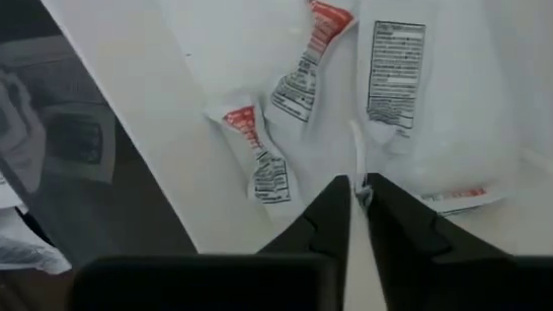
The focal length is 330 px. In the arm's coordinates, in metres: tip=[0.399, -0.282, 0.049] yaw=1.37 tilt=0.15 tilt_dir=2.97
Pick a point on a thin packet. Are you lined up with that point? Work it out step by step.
Thin packet: pixel (358, 153)
Going straight down, the gripper lands at: (347, 153)
Gap right in the picture ≈ 0.005 m
Gap up in the picture ≈ 0.000 m
Picture right, in the arm's axes = (cos(yaw), sin(yaw)) = (cos(1.37), sin(1.37)) = (0.199, 0.980)
Picture up, in the arm's axes = (-sin(yaw), cos(yaw)) = (-0.980, 0.199)
Move = gap right × picture right + gap up × picture up = 0.005 × (0.199, 0.980) + 0.000 × (-0.980, 0.199) = (0.001, 0.005) m
Goal = tip + move = (0.399, -0.282) + (0.001, 0.005) = (0.400, -0.277) m
Length of the move = √(0.001² + 0.005²) = 0.005 m
Lined up (within 0.02 m)? 0.005 < 0.02, so yes
